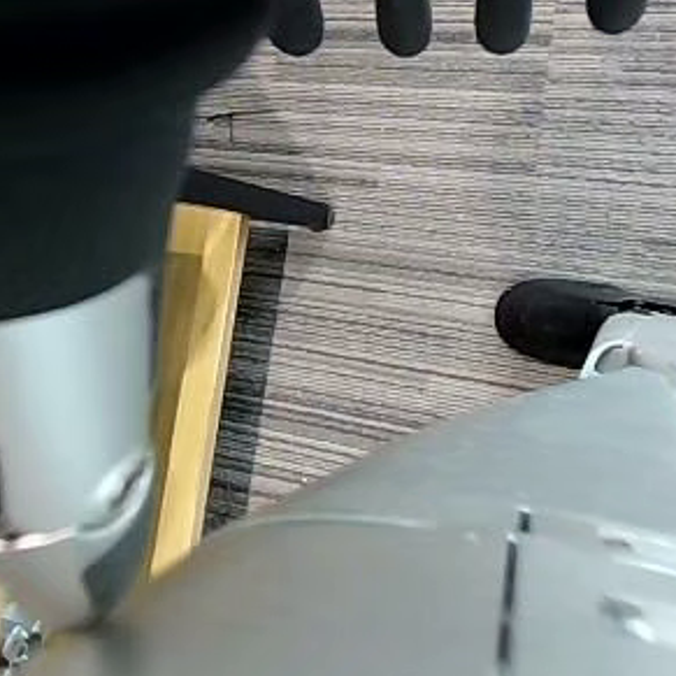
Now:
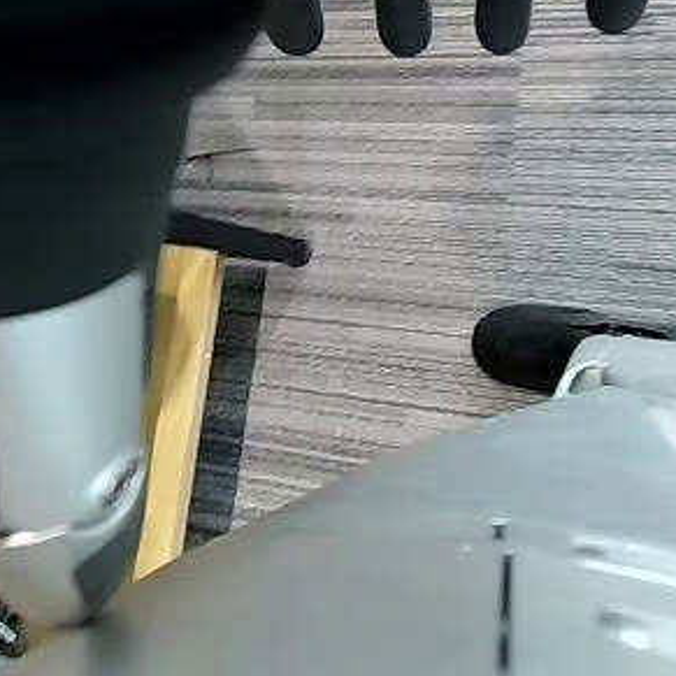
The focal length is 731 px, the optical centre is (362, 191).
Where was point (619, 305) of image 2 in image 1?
[646, 281]
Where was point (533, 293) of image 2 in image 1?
[558, 266]
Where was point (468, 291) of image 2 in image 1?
[491, 261]
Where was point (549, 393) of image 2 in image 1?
[574, 370]
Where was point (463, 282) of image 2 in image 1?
[487, 252]
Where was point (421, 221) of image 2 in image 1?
[445, 191]
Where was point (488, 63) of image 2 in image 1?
hidden
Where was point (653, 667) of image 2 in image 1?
on the gripper
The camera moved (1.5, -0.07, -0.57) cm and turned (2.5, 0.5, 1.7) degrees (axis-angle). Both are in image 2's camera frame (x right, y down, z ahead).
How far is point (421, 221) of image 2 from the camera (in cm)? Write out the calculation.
Match in image 1: (445, 191)
Lens distortion: small
With the camera's turn undone = (445, 191) rotated by (-2.5, -0.5, -1.7) degrees = (439, 221)
Parallax in x = 439 − 421 = 18 px
Pixels from centre = 439 − 362 = 77 px
Depth = (focal length × move right − pixels from centre × move ahead) ÷ parallax = (731 × 1.5 − 77 × (-0.57)) ÷ 18 = (1096.5 − (-43.89)) ÷ 18 = 1140.39 ÷ 18 = 63.4 cm
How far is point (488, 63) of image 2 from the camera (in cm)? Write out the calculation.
Match in image 1: hidden, so can't triangulate
Depth by eye ≈ 64.3 cm
